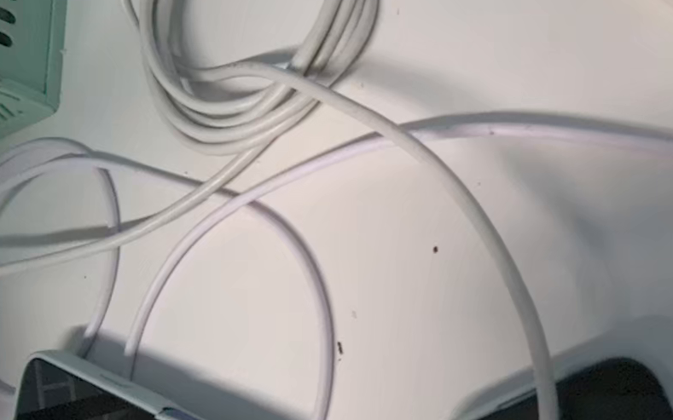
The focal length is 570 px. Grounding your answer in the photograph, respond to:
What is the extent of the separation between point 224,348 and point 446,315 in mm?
95

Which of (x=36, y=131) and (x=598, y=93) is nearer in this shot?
(x=598, y=93)

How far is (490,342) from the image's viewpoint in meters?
0.165

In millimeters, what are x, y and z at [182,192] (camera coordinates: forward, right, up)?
(268, -61, 6)

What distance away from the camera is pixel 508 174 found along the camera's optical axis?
0.174 meters

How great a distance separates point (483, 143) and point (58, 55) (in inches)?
9.85

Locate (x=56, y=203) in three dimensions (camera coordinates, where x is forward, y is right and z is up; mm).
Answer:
(324, -130, 2)

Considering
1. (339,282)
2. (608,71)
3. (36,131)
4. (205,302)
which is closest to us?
(608,71)

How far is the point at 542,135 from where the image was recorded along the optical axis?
166 mm

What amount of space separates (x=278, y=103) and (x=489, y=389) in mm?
135

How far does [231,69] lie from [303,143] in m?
0.043

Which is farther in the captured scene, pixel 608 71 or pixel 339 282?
pixel 339 282

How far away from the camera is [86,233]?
0.304m

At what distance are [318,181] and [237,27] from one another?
0.087 m

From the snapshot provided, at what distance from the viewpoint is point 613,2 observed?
0.541 feet

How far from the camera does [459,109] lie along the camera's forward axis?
0.627 feet

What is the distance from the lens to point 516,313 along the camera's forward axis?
0.162m

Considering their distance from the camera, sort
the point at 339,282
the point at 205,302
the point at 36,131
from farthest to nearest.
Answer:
the point at 36,131
the point at 205,302
the point at 339,282

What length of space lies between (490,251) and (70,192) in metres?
0.232

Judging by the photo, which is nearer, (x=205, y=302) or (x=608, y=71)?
(x=608, y=71)

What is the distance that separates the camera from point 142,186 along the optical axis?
0.940 feet

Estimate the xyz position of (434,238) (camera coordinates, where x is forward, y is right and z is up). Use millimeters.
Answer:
(185, 33, -9)

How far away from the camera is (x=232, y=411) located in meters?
0.223
